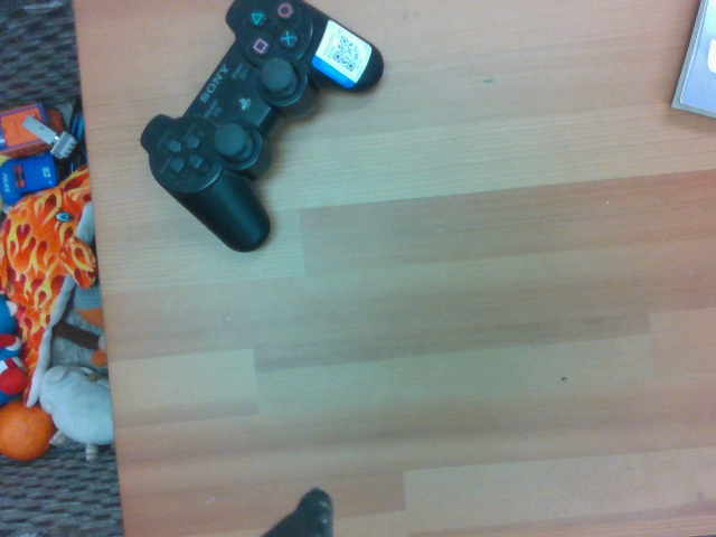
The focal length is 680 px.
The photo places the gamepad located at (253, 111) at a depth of 41.0 cm.
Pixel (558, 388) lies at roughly 43.2 cm from the camera.
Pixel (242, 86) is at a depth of 41.2 cm.
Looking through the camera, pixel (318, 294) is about 43.6 cm away.
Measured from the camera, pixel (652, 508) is 42.9 cm away.
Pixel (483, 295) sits 43.4 cm from the camera.
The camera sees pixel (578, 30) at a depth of 43.7 cm.
